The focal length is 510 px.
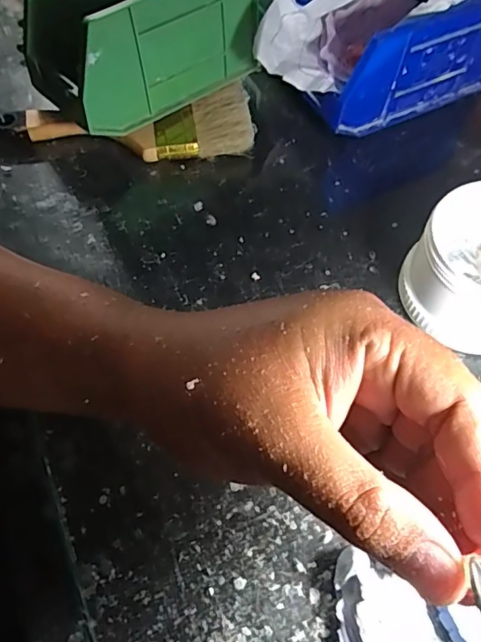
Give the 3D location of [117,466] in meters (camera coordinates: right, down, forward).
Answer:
(-0.075, 0.088, 0.297)

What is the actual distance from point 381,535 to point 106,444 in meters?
0.199

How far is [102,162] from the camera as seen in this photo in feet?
1.395

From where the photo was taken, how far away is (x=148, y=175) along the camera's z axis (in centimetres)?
42.0

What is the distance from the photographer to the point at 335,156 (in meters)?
0.435

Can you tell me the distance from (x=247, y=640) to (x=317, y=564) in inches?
2.11

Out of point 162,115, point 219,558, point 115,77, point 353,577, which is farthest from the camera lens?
point 162,115

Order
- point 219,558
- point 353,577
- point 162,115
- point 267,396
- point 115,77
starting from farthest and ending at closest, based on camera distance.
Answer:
point 162,115 > point 115,77 > point 219,558 > point 353,577 > point 267,396

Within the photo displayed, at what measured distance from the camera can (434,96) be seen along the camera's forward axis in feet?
1.508

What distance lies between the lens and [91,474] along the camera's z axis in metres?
0.293

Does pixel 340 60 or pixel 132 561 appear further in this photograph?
pixel 340 60

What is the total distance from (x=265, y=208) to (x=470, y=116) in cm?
21.0

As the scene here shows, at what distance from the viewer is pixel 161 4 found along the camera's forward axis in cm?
36.7

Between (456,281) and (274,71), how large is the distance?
0.708ft

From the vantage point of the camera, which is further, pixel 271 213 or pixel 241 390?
pixel 271 213

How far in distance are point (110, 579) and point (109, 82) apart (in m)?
0.332

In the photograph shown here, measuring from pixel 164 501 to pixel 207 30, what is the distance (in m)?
0.344

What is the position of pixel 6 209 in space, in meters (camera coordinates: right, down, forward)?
(-0.183, -0.085, 0.395)

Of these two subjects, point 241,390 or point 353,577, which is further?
point 353,577

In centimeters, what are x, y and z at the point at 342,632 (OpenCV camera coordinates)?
(5.0, 15.6, 24.6)

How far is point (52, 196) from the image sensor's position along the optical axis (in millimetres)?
403

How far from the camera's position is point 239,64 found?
439 mm

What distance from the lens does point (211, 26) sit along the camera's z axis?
40.1 centimetres
